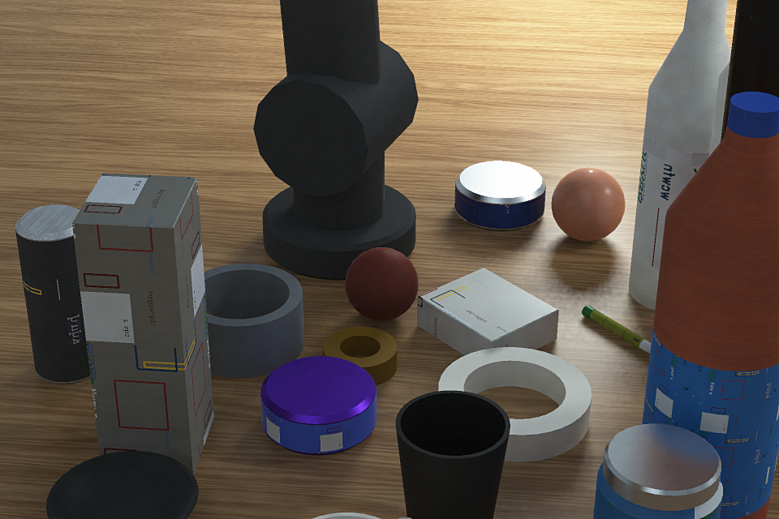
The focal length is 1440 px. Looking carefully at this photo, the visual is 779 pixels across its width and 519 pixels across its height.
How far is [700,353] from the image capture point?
867mm

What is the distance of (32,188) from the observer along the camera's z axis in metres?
1.410

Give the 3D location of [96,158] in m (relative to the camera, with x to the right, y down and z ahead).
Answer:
(-0.298, -0.103, 1.469)

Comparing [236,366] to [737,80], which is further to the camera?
[236,366]

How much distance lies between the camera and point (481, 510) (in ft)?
2.994

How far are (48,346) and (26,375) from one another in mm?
47

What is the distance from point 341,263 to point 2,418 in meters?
0.320

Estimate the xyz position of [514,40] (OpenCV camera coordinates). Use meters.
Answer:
(0.153, -0.266, 1.758)

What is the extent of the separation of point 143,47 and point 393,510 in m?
0.907

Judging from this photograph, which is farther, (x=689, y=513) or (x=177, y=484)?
(x=177, y=484)

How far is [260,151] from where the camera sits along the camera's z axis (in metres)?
1.232

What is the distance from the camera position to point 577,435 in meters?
1.053

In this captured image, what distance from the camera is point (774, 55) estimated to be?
2.899 ft

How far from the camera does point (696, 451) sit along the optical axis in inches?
33.60

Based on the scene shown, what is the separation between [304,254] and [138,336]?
305 mm

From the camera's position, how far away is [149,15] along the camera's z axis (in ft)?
6.006

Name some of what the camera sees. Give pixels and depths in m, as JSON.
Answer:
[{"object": "box", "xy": [146, 315], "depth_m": 0.956}, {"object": "jar", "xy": [658, 475], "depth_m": 0.833}]

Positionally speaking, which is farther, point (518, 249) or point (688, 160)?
point (518, 249)
